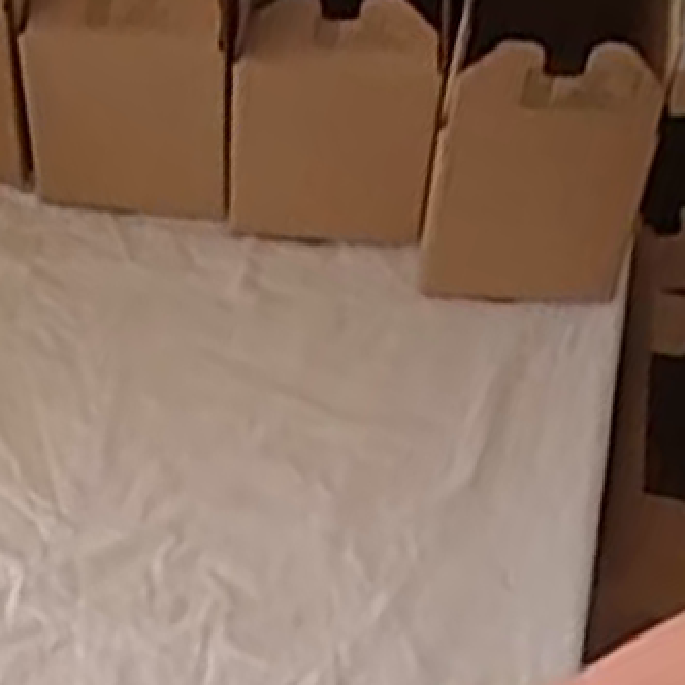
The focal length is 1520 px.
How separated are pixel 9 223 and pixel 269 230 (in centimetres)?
14.9

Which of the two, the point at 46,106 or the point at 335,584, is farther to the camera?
the point at 46,106

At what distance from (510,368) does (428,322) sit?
0.06 m

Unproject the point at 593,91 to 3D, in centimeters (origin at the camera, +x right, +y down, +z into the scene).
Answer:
(11.4, -11.5, 72.0)

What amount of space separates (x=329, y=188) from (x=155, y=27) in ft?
0.43

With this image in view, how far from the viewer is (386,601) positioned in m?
0.73

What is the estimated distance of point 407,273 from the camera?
85.7 centimetres

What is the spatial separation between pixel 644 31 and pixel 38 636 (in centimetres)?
51.7

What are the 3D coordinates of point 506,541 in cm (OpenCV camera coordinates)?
(8.0, 9.8, 75.6)

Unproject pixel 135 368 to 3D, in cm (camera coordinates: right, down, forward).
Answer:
(-11.1, 1.4, 80.3)

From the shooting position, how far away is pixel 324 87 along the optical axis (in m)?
0.78

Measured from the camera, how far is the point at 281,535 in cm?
75.0

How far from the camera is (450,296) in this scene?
2.779 feet

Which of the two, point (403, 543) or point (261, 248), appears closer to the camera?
point (403, 543)

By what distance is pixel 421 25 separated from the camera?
2.587 feet

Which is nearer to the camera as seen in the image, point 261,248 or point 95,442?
point 95,442

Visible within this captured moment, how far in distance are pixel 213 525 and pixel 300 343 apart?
4.97 inches

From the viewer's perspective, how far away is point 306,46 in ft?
2.53

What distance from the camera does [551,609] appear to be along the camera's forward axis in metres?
0.74

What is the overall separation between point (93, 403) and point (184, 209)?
0.443ft

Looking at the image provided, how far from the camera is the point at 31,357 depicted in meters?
0.80
